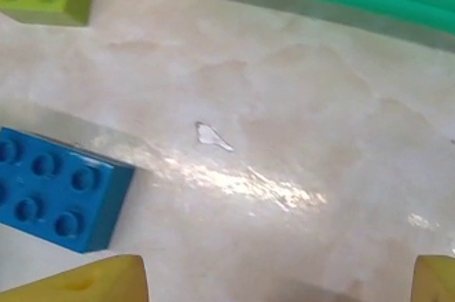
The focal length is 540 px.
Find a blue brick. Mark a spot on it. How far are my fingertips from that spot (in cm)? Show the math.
Where the fingertips would meet: at (280, 282), depth ≈ 9.3 cm
Blue brick: at (61, 192), depth ≈ 18.6 cm
Forward = object depth - fingertip depth = 18.6 - 9.3 = 9.3 cm
Right of the fingertips ≈ -7.5 cm
Down from the fingertips ≈ 0.4 cm
Distance = √(forward² + right² + down²) = √(9.3² + (-7.5)² + 0.4²) = 12.0 cm
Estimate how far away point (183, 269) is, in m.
0.194
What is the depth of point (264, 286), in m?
0.188
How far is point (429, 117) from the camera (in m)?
0.193
